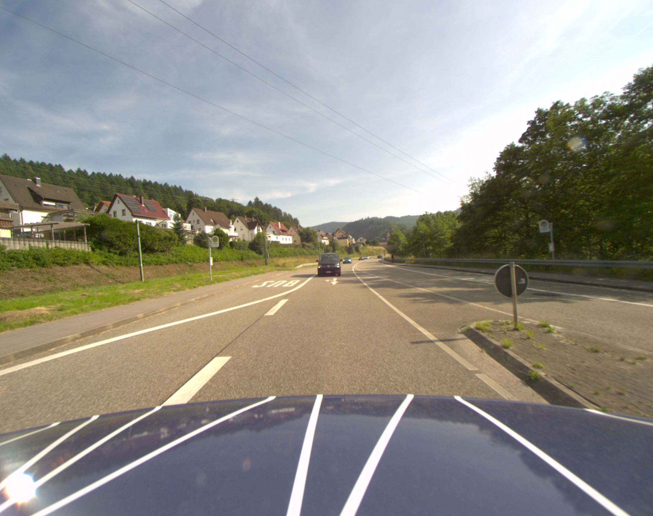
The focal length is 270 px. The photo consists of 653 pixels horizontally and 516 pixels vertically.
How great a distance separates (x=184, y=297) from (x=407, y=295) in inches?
378

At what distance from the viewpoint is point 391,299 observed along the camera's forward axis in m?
10.1

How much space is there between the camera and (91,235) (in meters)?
33.3

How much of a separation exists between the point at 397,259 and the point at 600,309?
136 ft

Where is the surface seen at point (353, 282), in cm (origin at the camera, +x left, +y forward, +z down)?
(-173, 1731, 157)

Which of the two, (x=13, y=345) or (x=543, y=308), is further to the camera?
(x=543, y=308)

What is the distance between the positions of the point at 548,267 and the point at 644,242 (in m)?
4.10

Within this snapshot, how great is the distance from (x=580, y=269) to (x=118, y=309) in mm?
21585

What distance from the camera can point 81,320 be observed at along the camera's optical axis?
25.4ft

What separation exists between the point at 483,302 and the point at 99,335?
10964 mm

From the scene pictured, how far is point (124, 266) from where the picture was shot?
112 feet

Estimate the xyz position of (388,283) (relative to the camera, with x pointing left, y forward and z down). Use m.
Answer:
(-3.59, 15.84, 1.53)

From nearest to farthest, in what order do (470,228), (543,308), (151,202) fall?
(543,308), (470,228), (151,202)

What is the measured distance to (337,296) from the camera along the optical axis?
441 inches

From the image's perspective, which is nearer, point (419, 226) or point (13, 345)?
point (13, 345)

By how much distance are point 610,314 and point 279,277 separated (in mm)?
20279

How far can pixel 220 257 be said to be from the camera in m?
55.6

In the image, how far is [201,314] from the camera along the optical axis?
27.8ft

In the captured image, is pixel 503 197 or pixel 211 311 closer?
pixel 211 311

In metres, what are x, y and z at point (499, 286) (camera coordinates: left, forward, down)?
(-3.07, 4.85, 0.51)

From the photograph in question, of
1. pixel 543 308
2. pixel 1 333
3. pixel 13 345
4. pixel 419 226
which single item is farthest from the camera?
pixel 419 226

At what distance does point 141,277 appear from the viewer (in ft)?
111

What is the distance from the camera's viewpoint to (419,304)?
8990 mm
